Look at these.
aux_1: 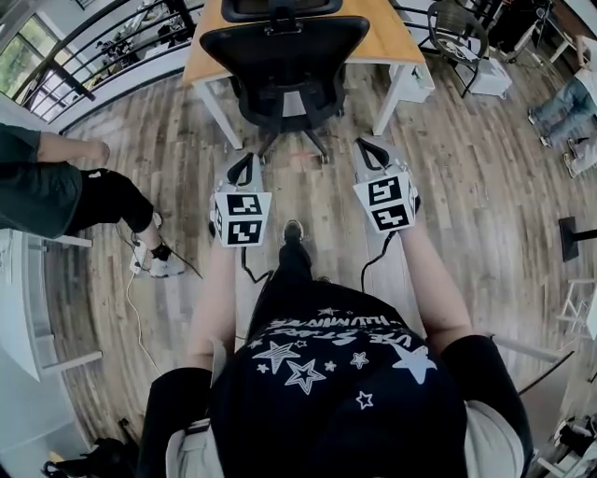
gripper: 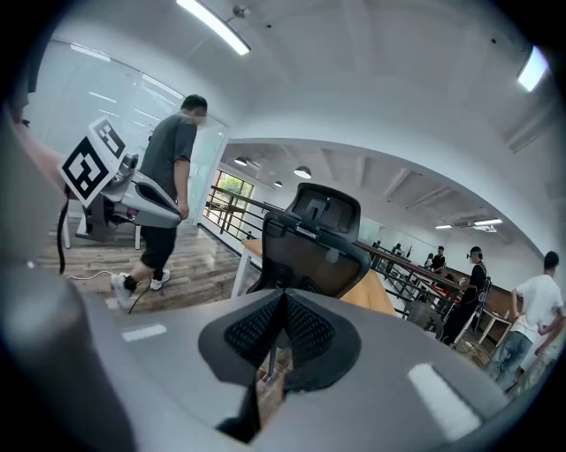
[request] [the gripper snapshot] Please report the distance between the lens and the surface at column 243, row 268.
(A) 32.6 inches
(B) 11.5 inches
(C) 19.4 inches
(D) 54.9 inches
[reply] A
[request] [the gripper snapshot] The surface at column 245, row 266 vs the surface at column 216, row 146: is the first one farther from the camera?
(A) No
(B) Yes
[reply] A
